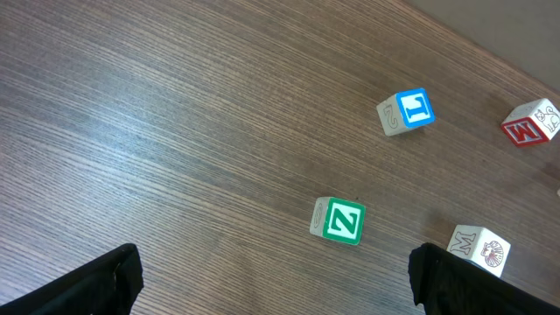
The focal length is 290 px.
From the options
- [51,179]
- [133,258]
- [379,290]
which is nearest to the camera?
[133,258]

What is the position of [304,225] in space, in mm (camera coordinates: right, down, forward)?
(19, 55, 235)

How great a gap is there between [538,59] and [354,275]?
319mm

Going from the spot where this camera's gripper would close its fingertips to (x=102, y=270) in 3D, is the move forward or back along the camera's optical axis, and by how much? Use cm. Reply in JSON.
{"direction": "back", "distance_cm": 1.9}

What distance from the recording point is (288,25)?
265 mm

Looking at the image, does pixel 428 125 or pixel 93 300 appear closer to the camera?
pixel 93 300

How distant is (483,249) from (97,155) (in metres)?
0.313

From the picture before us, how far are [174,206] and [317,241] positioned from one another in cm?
11.7

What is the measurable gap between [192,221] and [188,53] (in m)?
0.141

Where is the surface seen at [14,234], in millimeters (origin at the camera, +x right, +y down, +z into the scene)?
(-185, 53, 195)

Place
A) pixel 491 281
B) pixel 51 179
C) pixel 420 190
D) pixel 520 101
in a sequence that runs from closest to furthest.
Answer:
pixel 491 281
pixel 51 179
pixel 420 190
pixel 520 101

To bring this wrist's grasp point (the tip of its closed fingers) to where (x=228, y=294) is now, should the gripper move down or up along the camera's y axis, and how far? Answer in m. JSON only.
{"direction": "down", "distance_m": 0.070}

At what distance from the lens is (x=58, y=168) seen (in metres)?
0.207

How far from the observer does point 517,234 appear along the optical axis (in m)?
0.273

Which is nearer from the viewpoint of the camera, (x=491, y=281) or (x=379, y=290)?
(x=491, y=281)

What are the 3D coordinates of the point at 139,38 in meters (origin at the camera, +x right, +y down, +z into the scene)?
(-0.119, -0.100, 0.237)

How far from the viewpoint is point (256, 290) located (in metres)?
0.219

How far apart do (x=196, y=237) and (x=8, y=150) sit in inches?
5.86

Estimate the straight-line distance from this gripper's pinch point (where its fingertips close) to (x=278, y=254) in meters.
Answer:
0.139

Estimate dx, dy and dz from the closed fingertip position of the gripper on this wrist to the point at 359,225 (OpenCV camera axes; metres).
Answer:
(0.058, 0.016, 0.114)

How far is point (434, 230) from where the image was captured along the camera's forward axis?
257 mm

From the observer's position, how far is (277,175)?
0.238m

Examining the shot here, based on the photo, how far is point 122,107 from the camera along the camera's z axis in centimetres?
22.4

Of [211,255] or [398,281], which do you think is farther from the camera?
[398,281]

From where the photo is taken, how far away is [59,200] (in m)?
0.204

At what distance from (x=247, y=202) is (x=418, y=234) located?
0.156 m

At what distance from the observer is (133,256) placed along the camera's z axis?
0.299 feet
